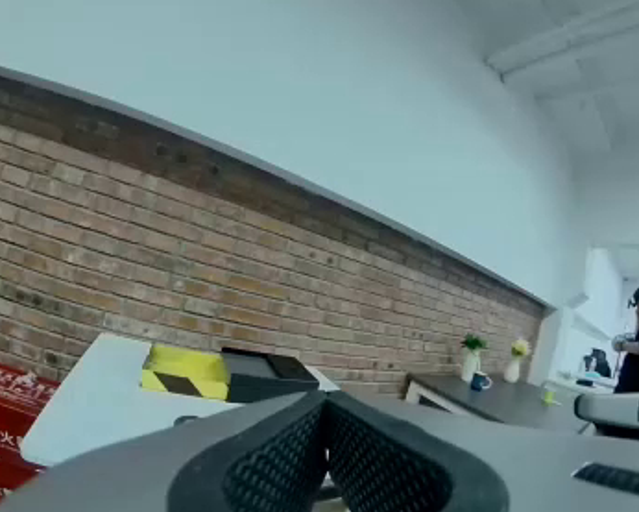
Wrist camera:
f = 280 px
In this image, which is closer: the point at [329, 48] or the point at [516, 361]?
point at [329, 48]
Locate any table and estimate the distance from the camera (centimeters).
[89, 407], 40.0 cm
